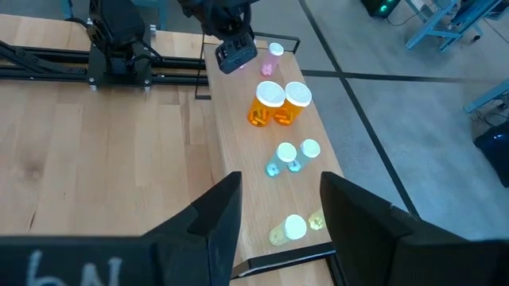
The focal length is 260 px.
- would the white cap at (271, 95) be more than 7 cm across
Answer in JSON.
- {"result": false}
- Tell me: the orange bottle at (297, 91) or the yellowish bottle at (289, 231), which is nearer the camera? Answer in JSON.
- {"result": "yellowish bottle"}
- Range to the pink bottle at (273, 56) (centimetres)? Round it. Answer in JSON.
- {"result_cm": 47}
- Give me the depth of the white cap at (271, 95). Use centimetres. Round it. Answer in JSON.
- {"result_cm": 39}
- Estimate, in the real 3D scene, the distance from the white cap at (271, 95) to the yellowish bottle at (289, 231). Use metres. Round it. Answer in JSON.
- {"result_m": 0.20}
